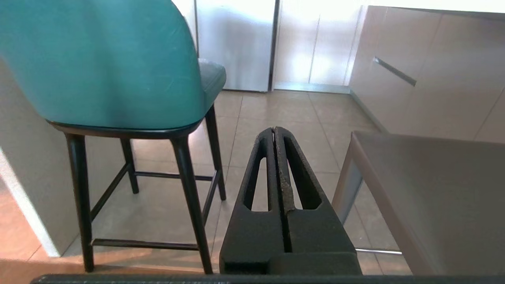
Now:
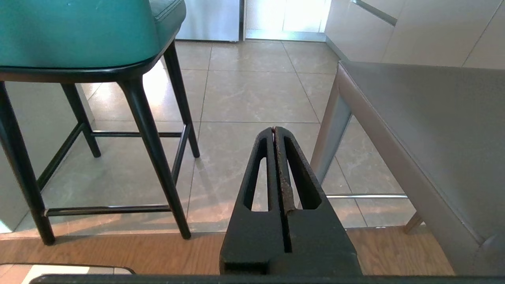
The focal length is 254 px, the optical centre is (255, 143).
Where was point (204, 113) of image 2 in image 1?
[232, 158]
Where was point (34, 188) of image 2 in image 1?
[87, 218]
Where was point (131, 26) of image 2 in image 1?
[187, 100]
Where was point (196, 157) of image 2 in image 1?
[223, 200]
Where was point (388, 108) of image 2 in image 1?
[389, 178]
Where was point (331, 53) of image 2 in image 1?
[355, 105]
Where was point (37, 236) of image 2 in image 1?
[80, 262]
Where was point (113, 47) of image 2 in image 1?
[171, 115]
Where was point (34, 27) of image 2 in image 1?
[120, 101]
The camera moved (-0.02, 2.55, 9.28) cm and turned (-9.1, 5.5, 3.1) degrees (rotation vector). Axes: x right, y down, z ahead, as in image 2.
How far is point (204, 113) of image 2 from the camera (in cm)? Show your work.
In image 1: (232, 158)
Lens distortion: small
Without the rotation = (232, 158) rotated by (9.1, -5.5, -3.1) degrees = (207, 119)
Shift in y = 119 - 113 = 6 px, too small to triangulate
Depth by eye ≈ 131.9 cm
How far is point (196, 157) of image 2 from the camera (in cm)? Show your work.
In image 1: (223, 200)
Lens distortion: small
Without the rotation = (223, 200) rotated by (9.1, -5.5, -3.1) degrees = (201, 162)
Shift in x = 201 - 196 = 5 px, too small to triangulate
Depth by eye ≈ 106.2 cm
